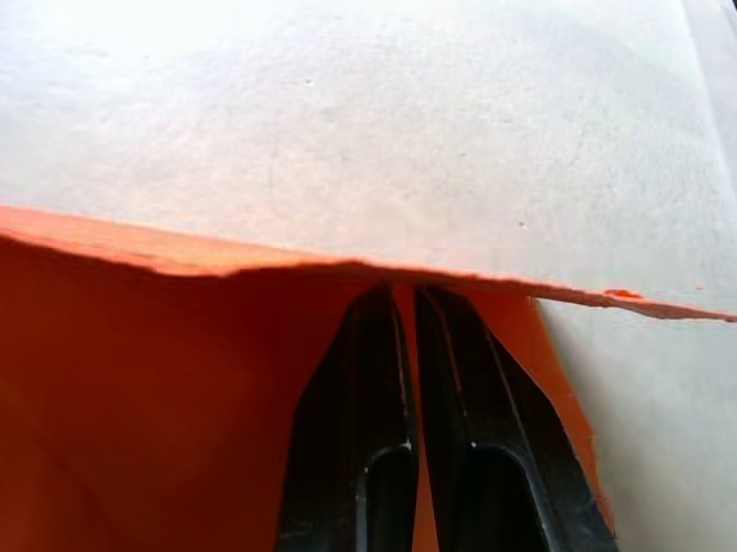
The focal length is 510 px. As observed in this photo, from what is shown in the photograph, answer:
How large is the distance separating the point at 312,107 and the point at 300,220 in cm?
3.9

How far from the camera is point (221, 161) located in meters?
0.122

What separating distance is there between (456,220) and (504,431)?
83 mm

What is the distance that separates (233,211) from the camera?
115mm

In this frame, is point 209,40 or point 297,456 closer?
point 297,456

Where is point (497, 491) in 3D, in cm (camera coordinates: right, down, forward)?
(1.6, 2.6, 6.2)

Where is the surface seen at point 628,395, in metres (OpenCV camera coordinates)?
(0.066, 0.030, 0.130)

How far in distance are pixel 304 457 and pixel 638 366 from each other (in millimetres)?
108

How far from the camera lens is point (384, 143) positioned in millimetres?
144

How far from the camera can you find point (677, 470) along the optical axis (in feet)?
0.414

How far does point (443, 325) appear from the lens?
7.8 centimetres

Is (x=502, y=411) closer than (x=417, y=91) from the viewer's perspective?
Yes

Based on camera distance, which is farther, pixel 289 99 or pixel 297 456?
pixel 289 99

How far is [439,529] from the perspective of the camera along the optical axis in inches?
2.82

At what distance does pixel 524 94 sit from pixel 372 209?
88 mm

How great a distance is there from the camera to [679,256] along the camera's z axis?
6.47 inches

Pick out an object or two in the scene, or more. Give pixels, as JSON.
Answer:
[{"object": "orange sheet", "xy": [103, 411]}]

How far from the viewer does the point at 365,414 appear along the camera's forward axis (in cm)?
6.5
